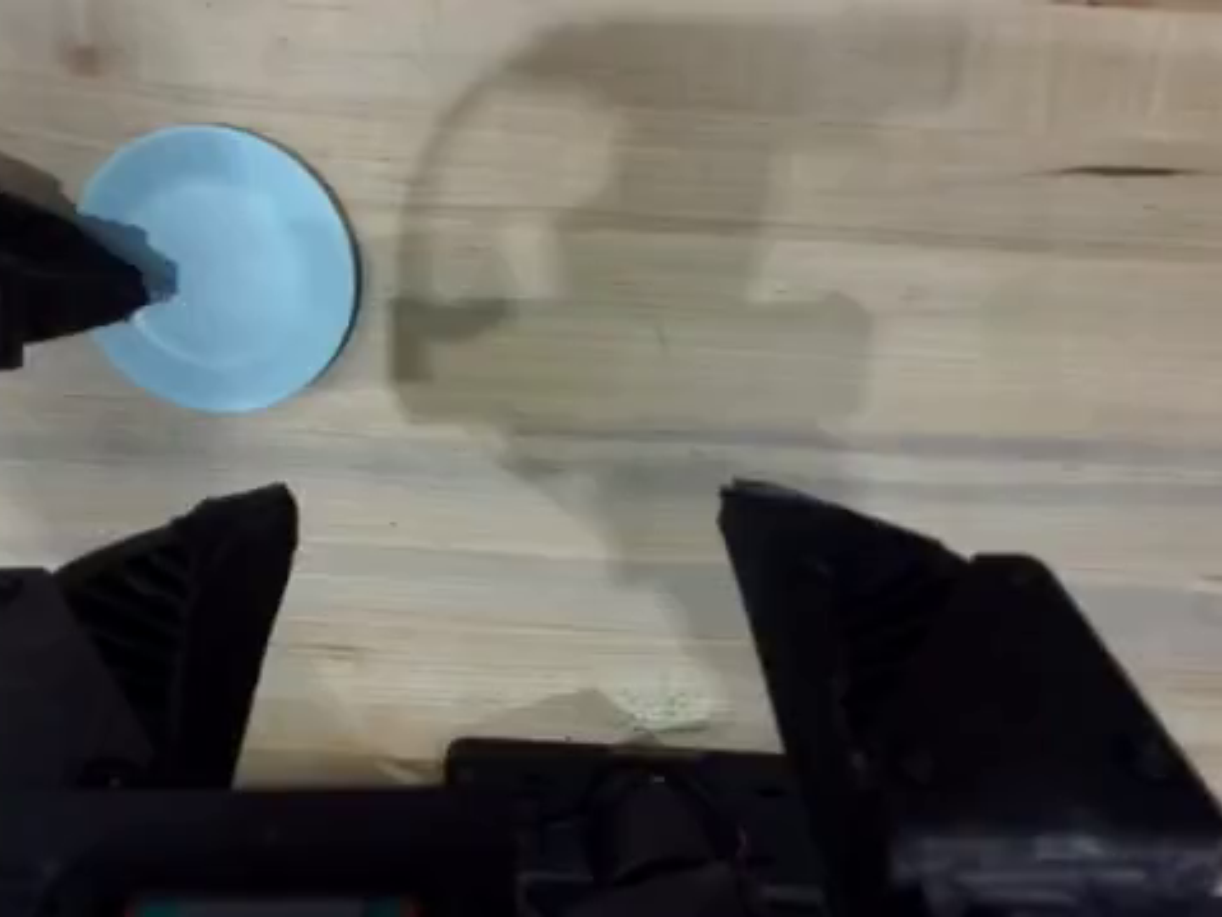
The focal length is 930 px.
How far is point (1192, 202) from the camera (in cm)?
36.7
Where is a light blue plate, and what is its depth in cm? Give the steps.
Position in the image: (232, 342)
Edge pixels: (205, 126), (240, 412)
Apparent span = √((240 − 205)² + (412 − 126)²) = 288 px
True span ≈ 11.4 cm
Depth = focal length × true span / apparent span = 930 × 11.4 / 288 = 36.8 cm
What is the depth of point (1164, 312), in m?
0.380
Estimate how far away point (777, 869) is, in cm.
44.8
